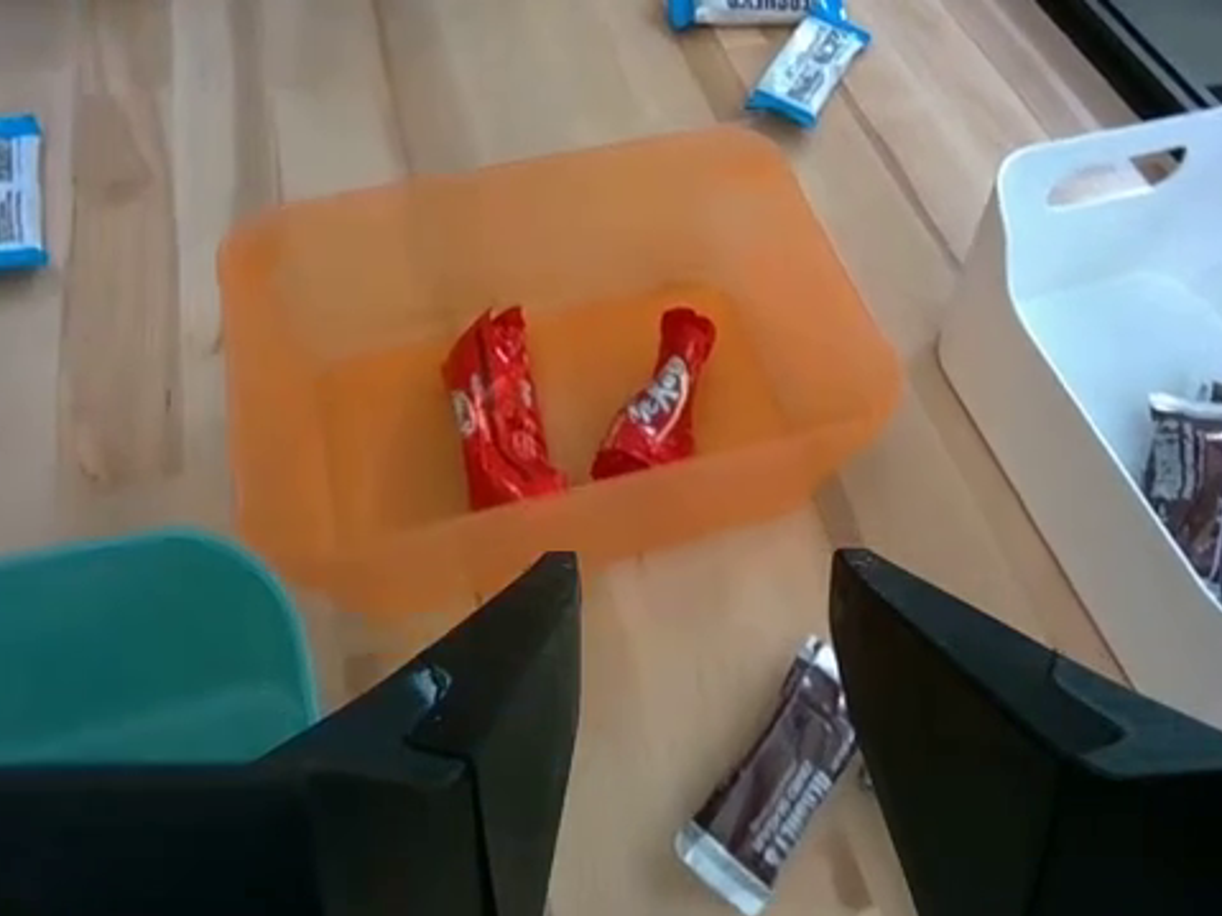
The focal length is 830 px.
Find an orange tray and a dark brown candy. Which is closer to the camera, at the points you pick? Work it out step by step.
Orange tray: pixel (299, 256), depth ≈ 26.9 cm
Dark brown candy: pixel (769, 776), depth ≈ 23.2 cm
Compare the depths: 23.2 < 26.9
Answer: dark brown candy
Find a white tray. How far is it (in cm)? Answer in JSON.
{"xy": [1062, 284], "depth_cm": 33.5}
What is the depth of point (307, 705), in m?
0.17
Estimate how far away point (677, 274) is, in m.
0.33
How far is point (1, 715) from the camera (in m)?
0.22
